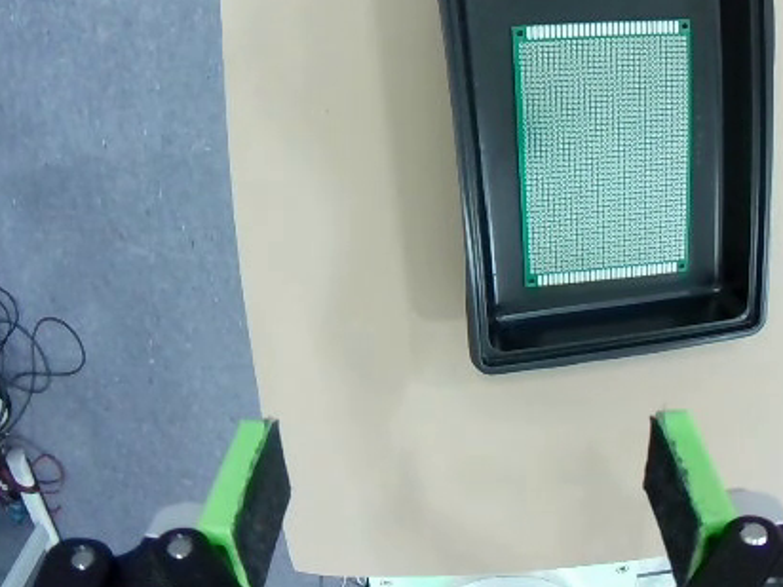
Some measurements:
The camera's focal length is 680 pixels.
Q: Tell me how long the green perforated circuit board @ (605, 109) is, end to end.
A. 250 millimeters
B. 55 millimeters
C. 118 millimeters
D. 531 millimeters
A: C
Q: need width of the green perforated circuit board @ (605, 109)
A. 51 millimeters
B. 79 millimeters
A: B
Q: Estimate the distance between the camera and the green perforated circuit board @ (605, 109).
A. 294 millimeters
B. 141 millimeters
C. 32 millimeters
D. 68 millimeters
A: A
